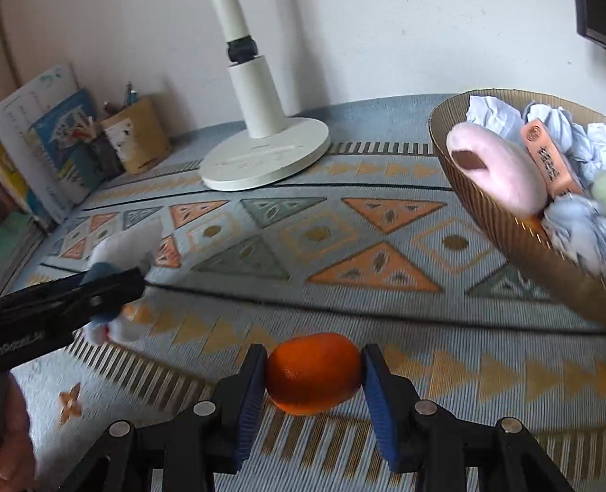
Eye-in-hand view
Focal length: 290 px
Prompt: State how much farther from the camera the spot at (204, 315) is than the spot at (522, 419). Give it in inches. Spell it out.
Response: four inches

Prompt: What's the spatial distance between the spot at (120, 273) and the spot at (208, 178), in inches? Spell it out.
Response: seven inches

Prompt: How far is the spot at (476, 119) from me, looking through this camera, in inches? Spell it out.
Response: seven inches

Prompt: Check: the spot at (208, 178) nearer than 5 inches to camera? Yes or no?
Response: no

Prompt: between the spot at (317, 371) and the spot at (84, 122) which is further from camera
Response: the spot at (84, 122)

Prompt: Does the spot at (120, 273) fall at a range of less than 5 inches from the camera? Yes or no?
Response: no

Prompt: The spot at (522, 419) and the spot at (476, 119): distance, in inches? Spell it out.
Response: eight inches

